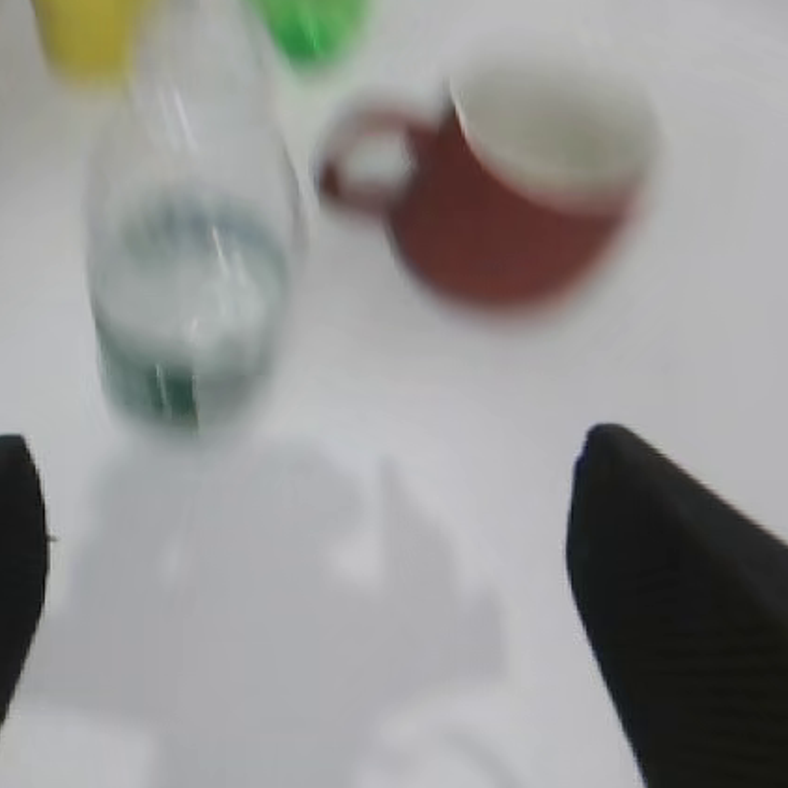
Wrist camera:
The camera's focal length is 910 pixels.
The cup near column 520, row 187, left or right of the fingertips, and how much (inches)? Positive means right.
2.5
Tell me whether the jaws would still fall short of the cup near column 520, row 187 once pushed 8 in along their axis. Write 1 for yes and 0 for no.
0
